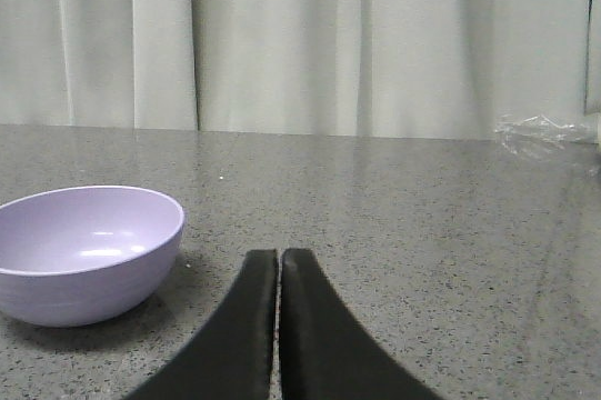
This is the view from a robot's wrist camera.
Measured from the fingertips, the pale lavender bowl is 31.8 cm away.
